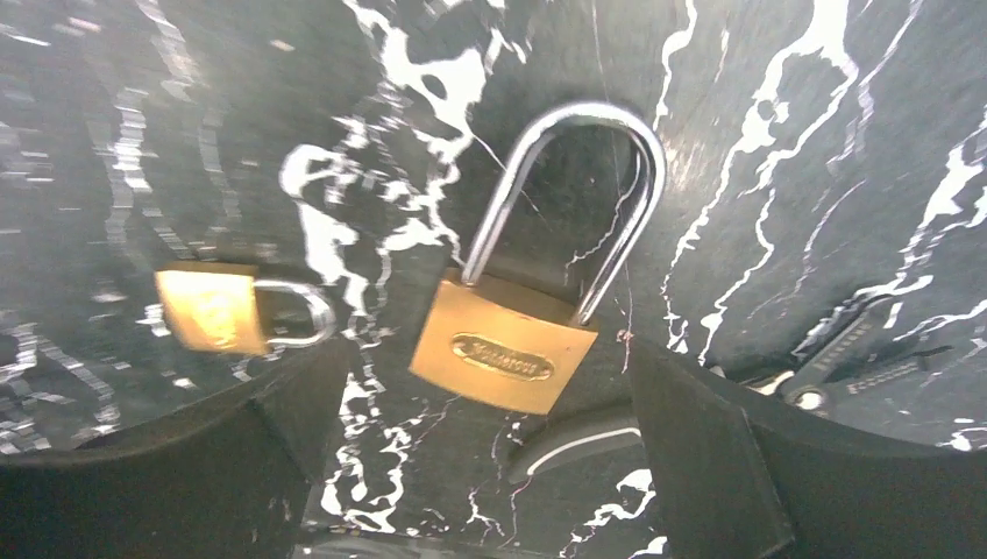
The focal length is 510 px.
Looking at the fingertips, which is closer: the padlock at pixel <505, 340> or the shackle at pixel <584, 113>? The padlock.
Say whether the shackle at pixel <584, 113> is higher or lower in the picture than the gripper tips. Higher.
